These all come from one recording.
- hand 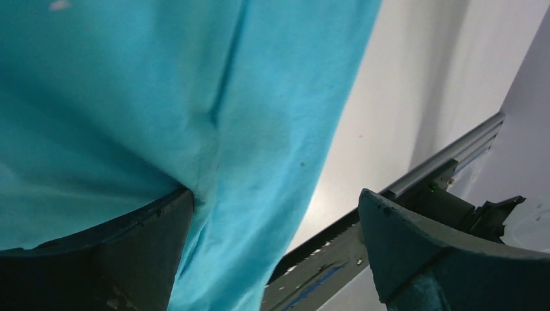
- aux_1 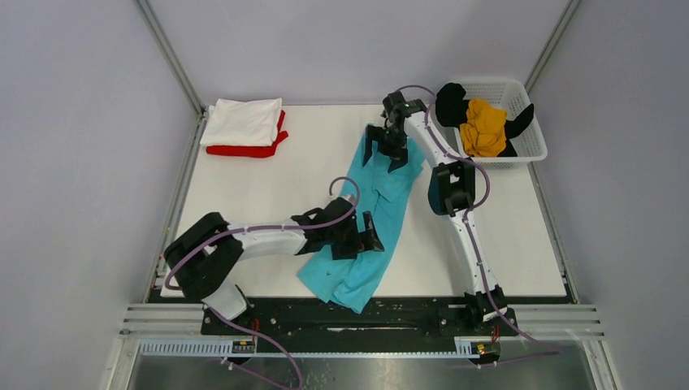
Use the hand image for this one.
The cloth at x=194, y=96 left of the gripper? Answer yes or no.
yes
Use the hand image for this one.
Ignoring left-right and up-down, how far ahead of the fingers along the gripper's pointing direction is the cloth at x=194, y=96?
0.019 metres
